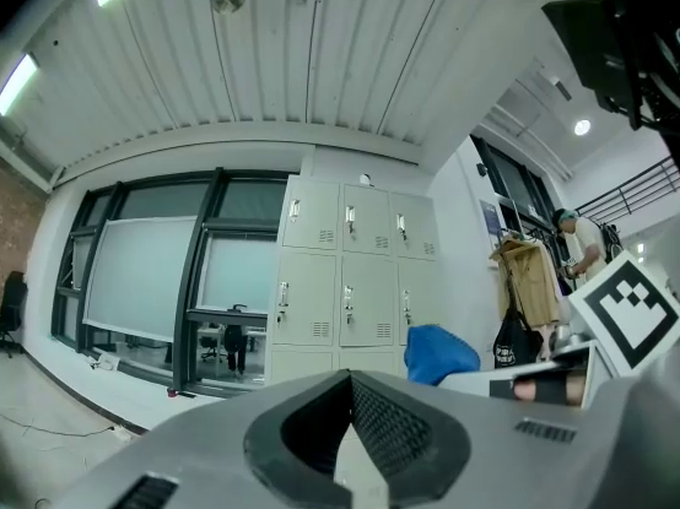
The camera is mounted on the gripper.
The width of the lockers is 26.8 centimeters.
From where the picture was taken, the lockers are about 87.9 centimeters away.
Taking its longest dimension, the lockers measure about 44.2 centimeters.
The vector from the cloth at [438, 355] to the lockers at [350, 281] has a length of 74.8 centimeters.
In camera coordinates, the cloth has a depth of 13.5 centimeters.
